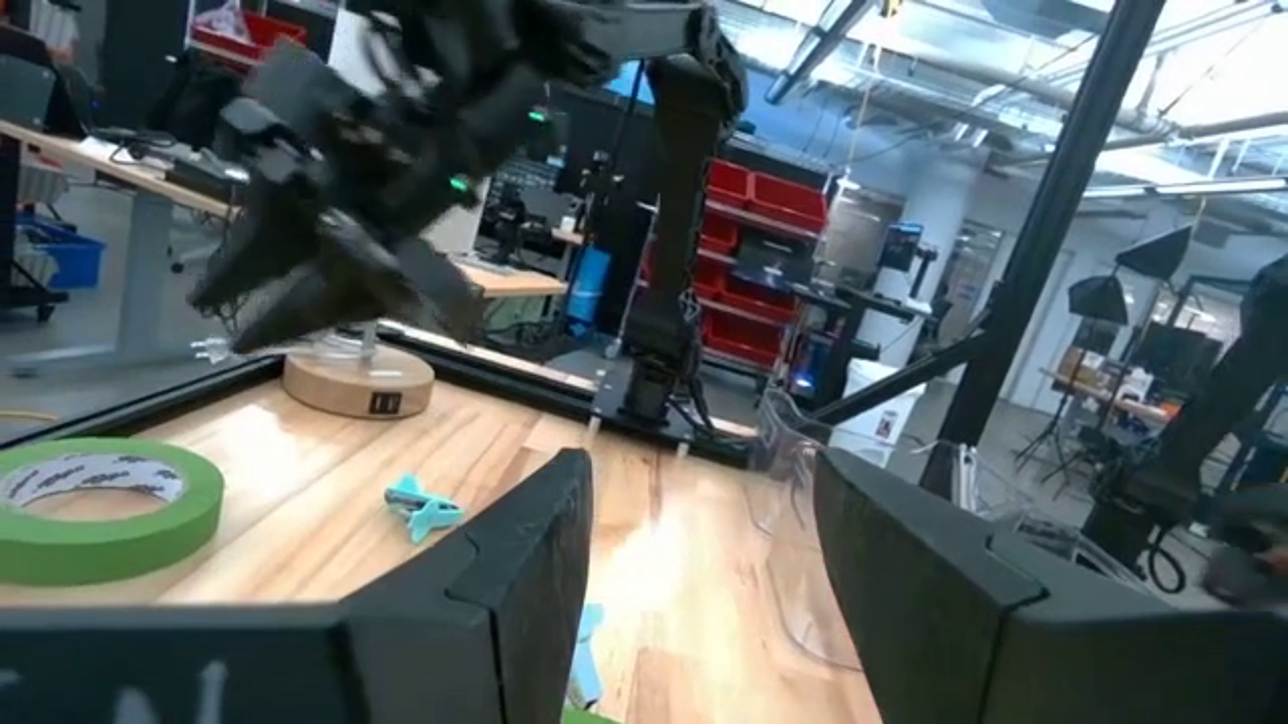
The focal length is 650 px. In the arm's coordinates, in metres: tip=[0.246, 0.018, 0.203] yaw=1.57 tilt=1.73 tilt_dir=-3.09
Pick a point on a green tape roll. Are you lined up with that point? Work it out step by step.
Green tape roll: pixel (55, 552)
Spot straight below the gripper: below the picture
Error right in the picture ≈ -0.258 m
Error up in the picture ≈ 0.192 m
Picture right, in the arm's axes = (cos(yaw), sin(yaw)) = (cos(1.57), sin(1.57)) = (0.001, 1.000)
Picture up, in the arm's axes = (-sin(yaw), cos(yaw)) = (-1.000, 0.001)
Move = error right × picture right + error up × picture up = -0.258 × (0.001, 1.000) + 0.192 × (-1.000, 0.001) = (-0.192, -0.258) m
Target = tip + move = (0.246, 0.018) + (-0.192, -0.258) = (0.054, -0.240) m
Distance to move = √((-0.192)² + (-0.258)²) = 0.322 m
Lined up (within 0.02 m)? 0.322 ≥ 0.02, so no
